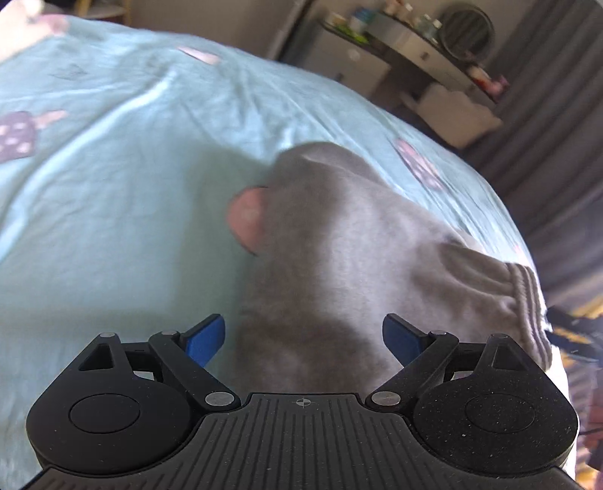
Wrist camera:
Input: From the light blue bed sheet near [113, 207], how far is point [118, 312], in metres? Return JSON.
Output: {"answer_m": 0.082}
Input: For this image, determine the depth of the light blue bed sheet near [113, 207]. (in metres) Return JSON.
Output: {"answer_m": 0.175}
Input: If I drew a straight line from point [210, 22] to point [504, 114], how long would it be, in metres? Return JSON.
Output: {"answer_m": 1.847}
